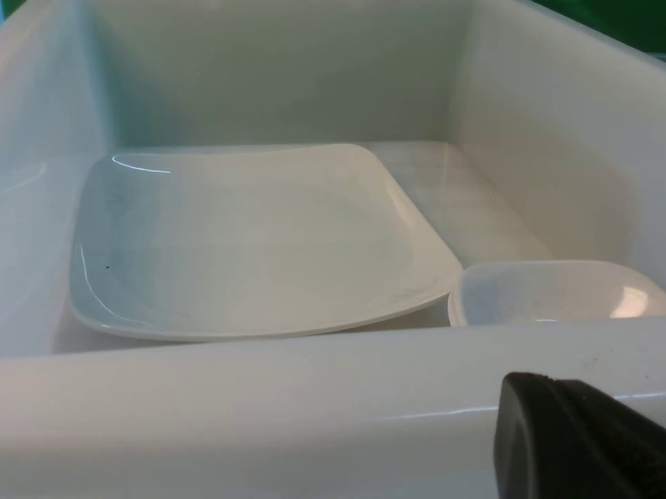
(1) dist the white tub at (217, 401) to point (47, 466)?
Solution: ~3.4cm.
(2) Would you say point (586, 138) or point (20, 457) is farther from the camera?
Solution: Point (586, 138).
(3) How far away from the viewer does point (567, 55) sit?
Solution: ~45.0cm.
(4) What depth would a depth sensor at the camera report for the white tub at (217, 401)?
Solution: ~12.7cm.
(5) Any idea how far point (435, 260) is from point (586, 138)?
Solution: ~13.0cm.
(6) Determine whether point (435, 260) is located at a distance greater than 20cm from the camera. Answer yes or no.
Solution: Yes.
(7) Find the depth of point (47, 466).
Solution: ~12.0cm.
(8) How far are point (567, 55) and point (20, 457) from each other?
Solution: ~43.8cm.
